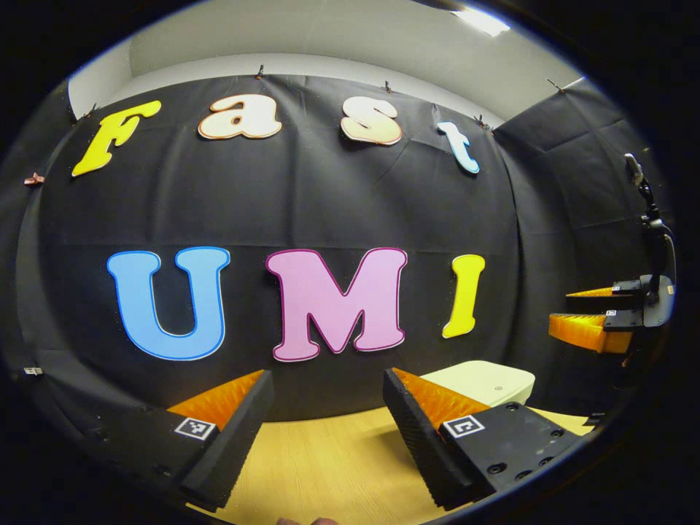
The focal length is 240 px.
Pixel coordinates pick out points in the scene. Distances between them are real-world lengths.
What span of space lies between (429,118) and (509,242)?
0.62m

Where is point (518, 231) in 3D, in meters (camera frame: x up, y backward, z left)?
(0.151, -0.789, -0.712)

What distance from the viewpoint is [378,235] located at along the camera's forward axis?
60.1 cm

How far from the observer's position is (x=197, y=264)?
1.443 feet

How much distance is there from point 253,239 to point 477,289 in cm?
72.7

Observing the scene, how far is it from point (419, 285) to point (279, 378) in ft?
1.56

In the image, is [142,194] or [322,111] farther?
[322,111]

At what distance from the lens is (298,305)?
0.53 meters

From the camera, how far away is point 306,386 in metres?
0.54

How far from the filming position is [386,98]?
0.64 metres

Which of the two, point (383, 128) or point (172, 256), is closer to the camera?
point (172, 256)

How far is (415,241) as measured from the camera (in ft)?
2.08

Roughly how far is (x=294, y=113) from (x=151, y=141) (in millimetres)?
430

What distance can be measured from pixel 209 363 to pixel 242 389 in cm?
49.4

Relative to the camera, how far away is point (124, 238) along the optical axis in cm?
36.5

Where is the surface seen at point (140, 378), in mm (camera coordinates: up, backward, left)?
(-369, -366, 570)

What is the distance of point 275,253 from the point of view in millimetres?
507

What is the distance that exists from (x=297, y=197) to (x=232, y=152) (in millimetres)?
224

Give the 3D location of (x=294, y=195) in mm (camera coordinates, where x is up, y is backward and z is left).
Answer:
(183, -529, 131)

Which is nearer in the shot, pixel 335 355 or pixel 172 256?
pixel 172 256

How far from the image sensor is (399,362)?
0.61m
